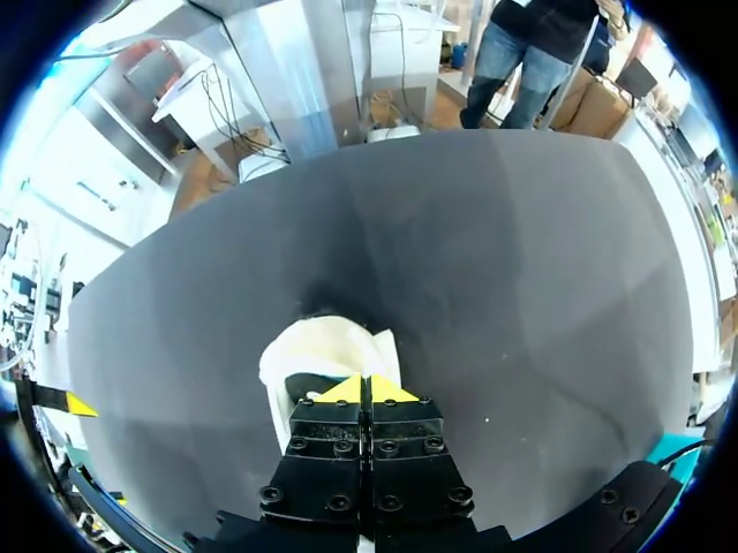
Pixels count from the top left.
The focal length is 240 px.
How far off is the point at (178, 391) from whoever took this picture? Depth: 0.217 m.
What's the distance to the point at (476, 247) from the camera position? Estimated at 0.233 m.
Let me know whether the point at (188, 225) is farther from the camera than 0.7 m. no
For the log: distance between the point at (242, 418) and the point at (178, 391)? roughly 0.108 m
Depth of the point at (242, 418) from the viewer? The point at (242, 418) sits about 0.205 m away.
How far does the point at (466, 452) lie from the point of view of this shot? 0.180 m.
